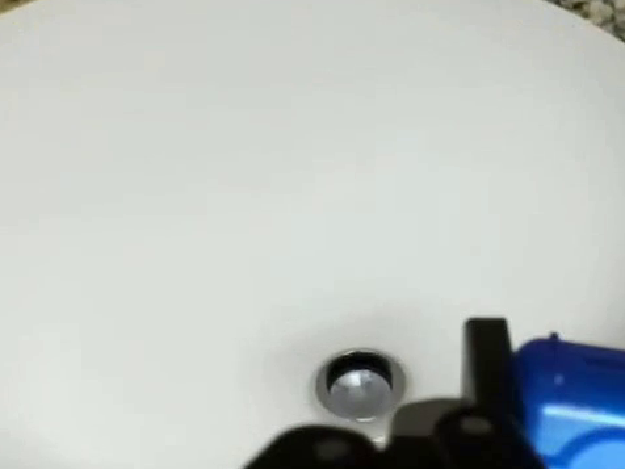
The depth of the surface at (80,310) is 39 cm.
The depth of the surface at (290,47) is 33 cm.
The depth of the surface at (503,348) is 15 cm.
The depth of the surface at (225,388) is 41 cm.
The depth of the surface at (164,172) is 36 cm.
